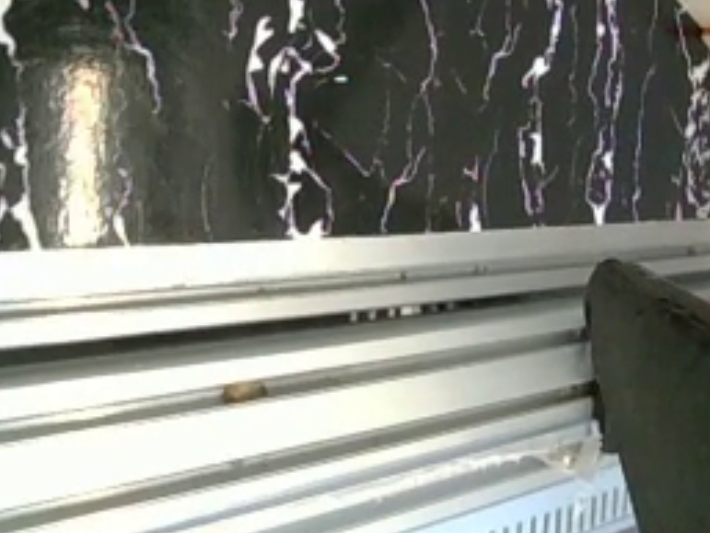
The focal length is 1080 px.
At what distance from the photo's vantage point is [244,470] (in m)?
0.421

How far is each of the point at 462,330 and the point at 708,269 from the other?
0.829 ft

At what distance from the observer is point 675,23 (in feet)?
2.004

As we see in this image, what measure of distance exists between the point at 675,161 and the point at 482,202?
0.180 m

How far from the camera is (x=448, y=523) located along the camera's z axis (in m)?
0.513

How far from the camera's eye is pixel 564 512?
582mm

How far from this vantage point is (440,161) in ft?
1.573

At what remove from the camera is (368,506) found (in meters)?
0.472

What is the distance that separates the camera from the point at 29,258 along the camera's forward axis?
1.121 ft

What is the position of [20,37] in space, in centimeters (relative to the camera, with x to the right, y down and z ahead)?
(-10.5, -7.2, 32.8)

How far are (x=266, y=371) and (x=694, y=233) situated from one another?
0.339 metres

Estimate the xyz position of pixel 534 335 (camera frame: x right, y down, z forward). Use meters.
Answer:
(0.089, 0.033, 0.550)

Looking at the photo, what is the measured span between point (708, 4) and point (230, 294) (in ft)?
1.154

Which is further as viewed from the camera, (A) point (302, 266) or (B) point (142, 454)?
(A) point (302, 266)

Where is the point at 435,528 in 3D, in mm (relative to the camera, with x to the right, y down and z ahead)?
(36, 118, 507)

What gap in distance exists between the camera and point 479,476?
52.5 cm

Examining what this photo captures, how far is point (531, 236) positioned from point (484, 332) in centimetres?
5.6

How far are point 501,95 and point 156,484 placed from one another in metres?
0.240

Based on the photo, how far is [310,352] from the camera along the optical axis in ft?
1.434
